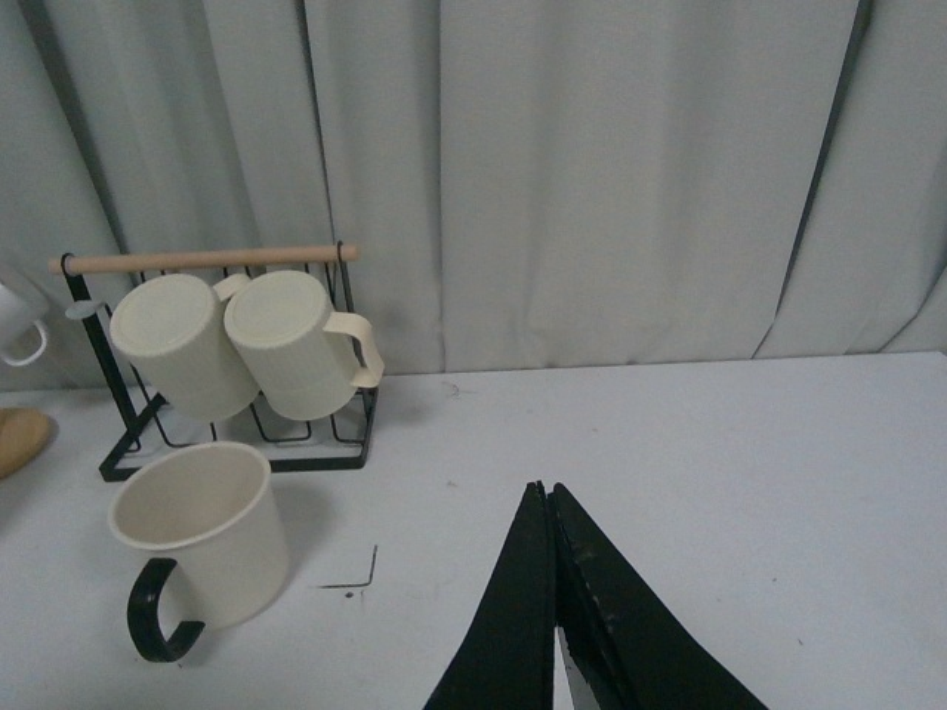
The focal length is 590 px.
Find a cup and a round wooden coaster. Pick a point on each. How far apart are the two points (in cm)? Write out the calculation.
Cup: pixel (199, 514), depth ≈ 41.4 cm
Round wooden coaster: pixel (24, 428), depth ≈ 55.9 cm
Gap across the image ≈ 24.1 cm
Depth gap = 55.9 - 41.4 = 14.5 cm
Total distance = √(gap across the image² + depth gap²) = √(24.1² + 14.5²) = 28.1 cm
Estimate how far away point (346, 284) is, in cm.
49.1
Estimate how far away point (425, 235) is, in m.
0.530
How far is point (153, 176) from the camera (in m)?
0.480
